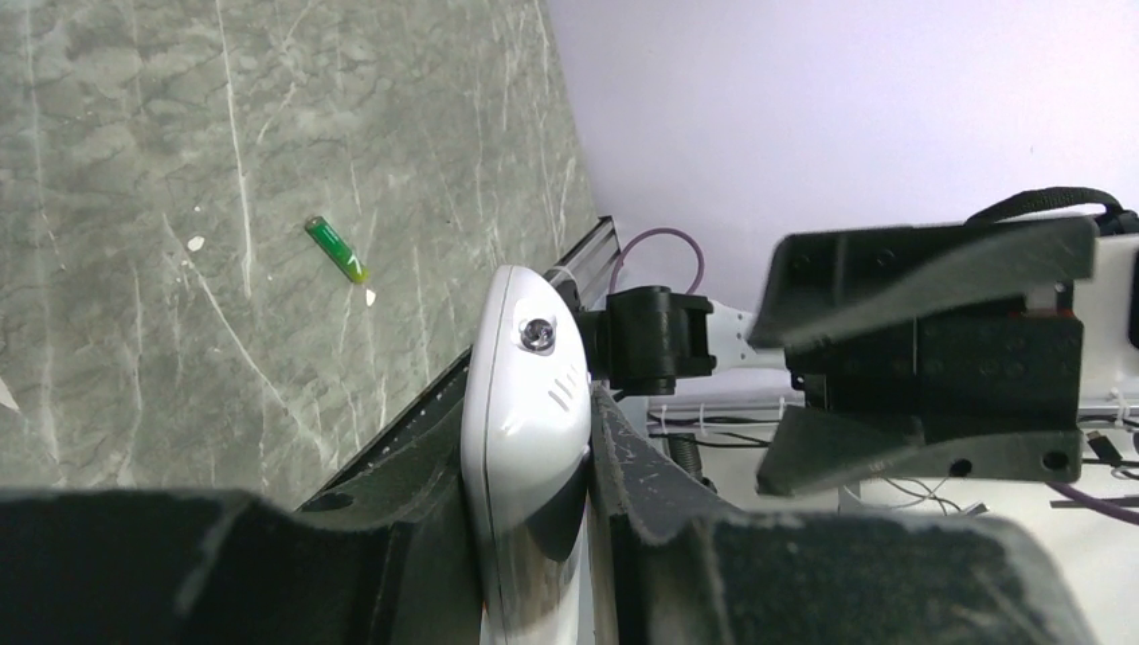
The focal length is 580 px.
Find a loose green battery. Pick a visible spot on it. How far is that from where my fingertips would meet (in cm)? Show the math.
Where the fingertips would meet: at (544, 394), depth ≈ 14.9 cm
Loose green battery: at (336, 250), depth ≈ 31.4 cm
Ahead = object depth - fingertip depth = 31.4 - 14.9 = 16.5 cm
Right of the fingertips ≈ -12.0 cm
Down from the fingertips ≈ -5.8 cm
Total distance = √(ahead² + right² + down²) = √(16.5² + (-12.0)² + (-5.8)²) = 21.2 cm
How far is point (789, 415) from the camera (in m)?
0.24
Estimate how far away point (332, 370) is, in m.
0.31
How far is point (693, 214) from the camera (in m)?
0.72
